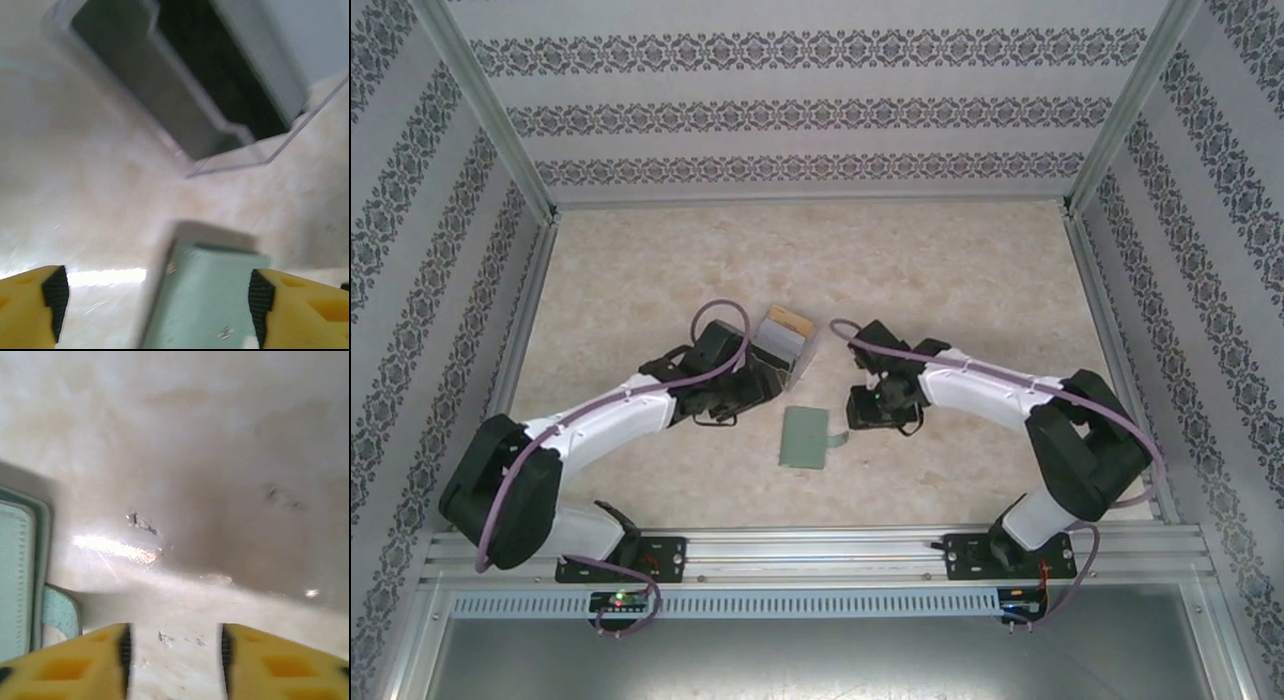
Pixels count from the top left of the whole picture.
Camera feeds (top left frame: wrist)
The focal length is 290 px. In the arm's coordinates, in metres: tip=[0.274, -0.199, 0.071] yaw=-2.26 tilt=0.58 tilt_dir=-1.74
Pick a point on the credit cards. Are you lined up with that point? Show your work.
Credit cards: pixel (147, 80)
Where the gripper would land: (100, 225)
Offset right in the image: about 0.014 m
Offset up in the image: about 0.069 m
Image right, in the arm's axes = (cos(yaw), sin(yaw)) = (cos(-2.26), sin(-2.26)) = (-0.636, -0.772)
Image up, in the arm's axes = (-sin(yaw), cos(yaw)) = (0.772, -0.636)
Move = offset right * image right + offset up * image up = 0.014 * (-0.636, -0.772) + 0.069 * (0.772, -0.636) = (0.044, -0.055) m
Target = tip + move = (0.274, -0.199) + (0.044, -0.055) = (0.318, -0.254) m
Length of the move = sqrt(0.044^2 + (-0.055)^2) = 0.070 m
Lined up (within 0.02 m)? 0.070 >= 0.02, so no
